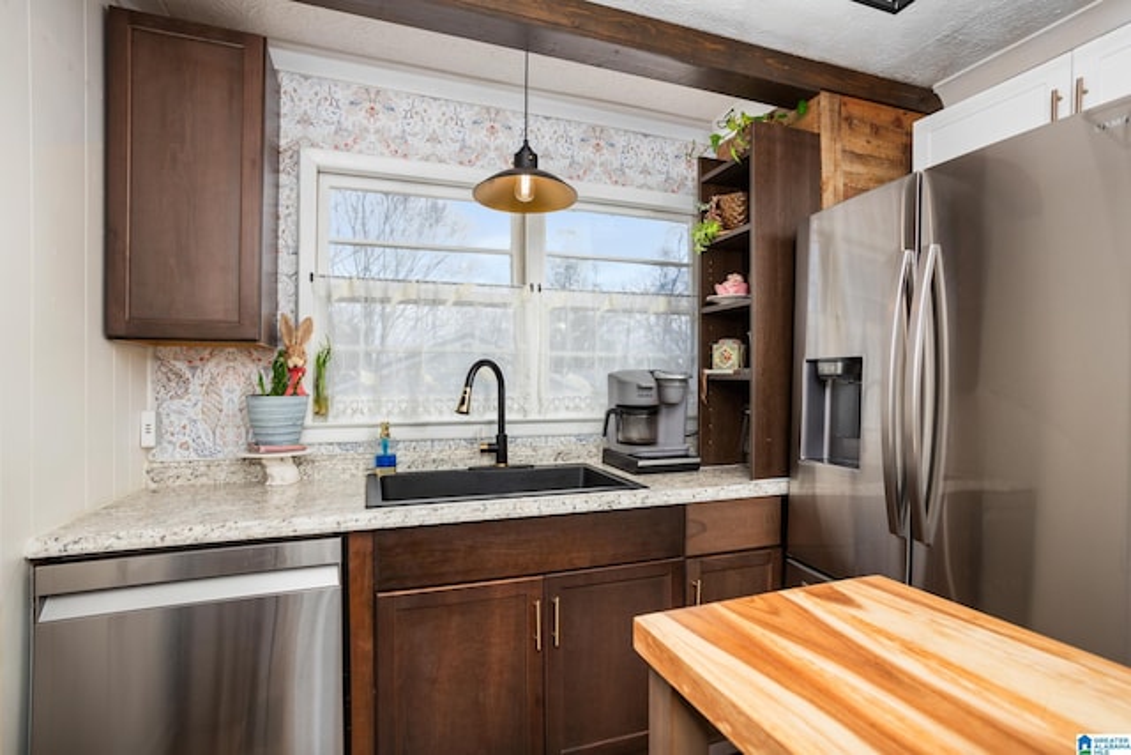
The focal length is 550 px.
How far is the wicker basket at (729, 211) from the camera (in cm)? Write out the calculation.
Endpoints: (709, 211), (749, 211)
True span ≈ 16.2 cm
Span in pixels = 749 - 709 = 40 px
Distance from the camera = focal length · true span / span in pixels = 550 · 16.2 / 40 = 222.8 cm
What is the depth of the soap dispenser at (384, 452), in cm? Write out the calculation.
Endpoints: (382, 422), (385, 475)
True span ≈ 19.7 cm
Span in pixels = √((385 - 382)² + (475 - 422)²) = 53 px
Distance from the camera = focal length · true span / span in pixels = 550 · 19.7 / 53 = 204.4 cm
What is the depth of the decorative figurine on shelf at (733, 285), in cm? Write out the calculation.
Endpoints: (714, 286), (748, 286)
True span ≈ 14.0 cm
Span in pixels = 748 - 714 = 34 px
Distance from the camera = focal length · true span / span in pixels = 550 · 14.0 / 34 = 226.5 cm
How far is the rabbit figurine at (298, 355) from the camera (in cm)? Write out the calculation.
Endpoints: (288, 315), (288, 396)
True span ≈ 29.2 cm
Span in pixels = 396 - 315 = 81 px
Distance from the camera = focal length · true span / span in pixels = 550 · 29.2 / 81 = 198.3 cm
